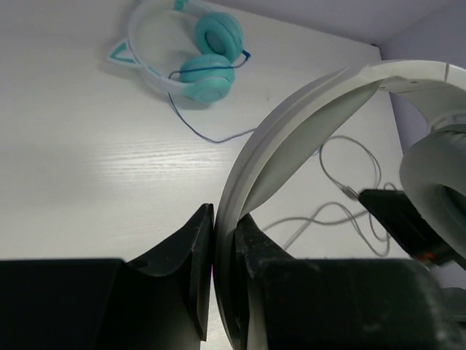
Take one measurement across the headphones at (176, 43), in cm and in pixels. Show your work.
Physical size ≈ 18.2 cm
Opposite edges: (130, 17), (234, 76)
Size in pixels = √((234 − 130)² + (76 − 17)²) = 120 px
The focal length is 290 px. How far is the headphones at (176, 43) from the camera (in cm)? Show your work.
Distance from the camera = focal length × physical size ÷ size in pixels = 290 × 18.2 ÷ 120 = 44.0 cm
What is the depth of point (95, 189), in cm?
39.0
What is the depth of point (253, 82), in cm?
56.4
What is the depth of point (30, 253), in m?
0.342
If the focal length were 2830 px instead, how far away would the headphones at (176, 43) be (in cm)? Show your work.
Distance from the camera = focal length × physical size ÷ size in pixels = 2830 × 18.2 ÷ 120 = 429.2 cm
